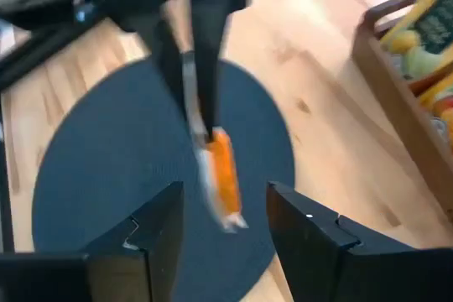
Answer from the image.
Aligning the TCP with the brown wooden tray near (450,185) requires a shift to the right.
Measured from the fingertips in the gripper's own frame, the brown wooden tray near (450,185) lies 195 mm to the right, 52 mm down and 104 mm forward.
